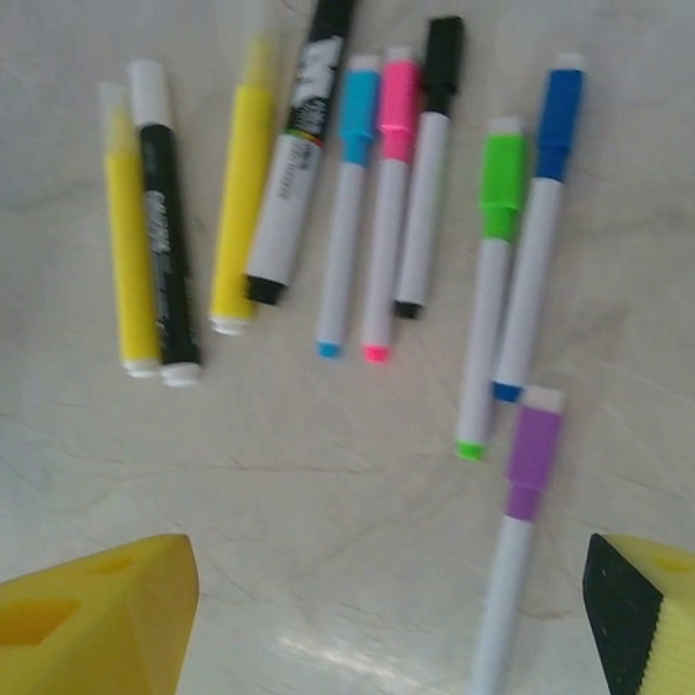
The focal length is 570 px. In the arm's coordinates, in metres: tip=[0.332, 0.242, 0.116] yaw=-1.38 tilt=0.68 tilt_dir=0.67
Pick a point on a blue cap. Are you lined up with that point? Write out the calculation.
Blue cap: at (559, 123)
Where the gripper would land if it went straight down: (500, 493)
Offset right in the image: about 0.026 m
Offset up in the image: about 0.117 m
Image right, in the arm's axes = (cos(yaw), sin(yaw)) = (cos(-1.38), sin(-1.38)) = (0.190, -0.982)
Image up, in the arm's axes = (-sin(yaw), cos(yaw)) = (0.982, 0.190)
Move = offset right * image right + offset up * image up = 0.026 * (0.190, -0.982) + 0.117 * (0.982, 0.190) = (0.120, -0.003) m
Target = tip + move = (0.332, 0.242) + (0.120, -0.003) = (0.452, 0.239) m
Length of the move = sqrt(0.120^2 + (-0.003)^2) = 0.120 m
Lined up (within 0.02 m)? 0.120 >= 0.02, so no
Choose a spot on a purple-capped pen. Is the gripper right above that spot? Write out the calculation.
Purple-capped pen: at (521, 565)
Where the gripper would land if it went straight down: (500, 493)
Offset right in the image: about 0.007 m
Offset up in the image: about -0.022 m
Image right, in the arm's axes = (cos(yaw), sin(yaw)) = (cos(-1.38), sin(-1.38)) = (0.190, -0.982)
Image up, in the arm's axes = (-sin(yaw), cos(yaw)) = (0.982, 0.190)
Move = offset right * image right + offset up * image up = 0.007 * (0.190, -0.982) + (-0.022) * (0.982, 0.190) = (-0.020, -0.011) m
Target = tip + move = (0.332, 0.242) + (-0.020, -0.011) = (0.312, 0.231) m
Length of the move = sqrt((-0.020)^2 + (-0.011)^2) = 0.023 m
Lined up (within 0.02 m)? 0.023 >= 0.02, so no
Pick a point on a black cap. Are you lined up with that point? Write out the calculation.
Black cap: at (442, 58)
Where the gripper would land if it went straight down: (500, 493)
Offset right in the image: about -0.012 m
Offset up in the image: about 0.150 m
Image right, in the arm's axes = (cos(yaw), sin(yaw)) = (cos(-1.38), sin(-1.38)) = (0.190, -0.982)
Image up, in the arm's axes = (-sin(yaw), cos(yaw)) = (0.982, 0.190)
Move = offset right * image right + offset up * image up = -0.012 * (0.190, -0.982) + 0.150 * (0.982, 0.190) = (0.145, 0.040) m
Target = tip + move = (0.332, 0.242) + (0.145, 0.040) = (0.477, 0.282) m
Length of the move = sqrt(0.145^2 + 0.040^2) = 0.150 m
Lined up (within 0.02 m)? 0.150 >= 0.02, so no
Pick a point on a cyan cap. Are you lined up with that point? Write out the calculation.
Cyan cap: at (361, 107)
Where the gripper would land if it went straight down: (500, 493)
Offset right in the image: about -0.043 m
Offset up in the image: about 0.138 m
Image right, in the arm's axes = (cos(yaw), sin(yaw)) = (cos(-1.38), sin(-1.38)) = (0.190, -0.982)
Image up, in the arm's axes = (-sin(yaw), cos(yaw)) = (0.982, 0.190)
Move = offset right * image right + offset up * image up = -0.043 * (0.190, -0.982) + 0.138 * (0.982, 0.190) = (0.127, 0.068) m
Target = tip + move = (0.332, 0.242) + (0.127, 0.068) = (0.459, 0.310) m
Length of the move = sqrt(0.127^2 + 0.068^2) = 0.144 m
Lined up (within 0.02 m)? 0.144 >= 0.02, so no
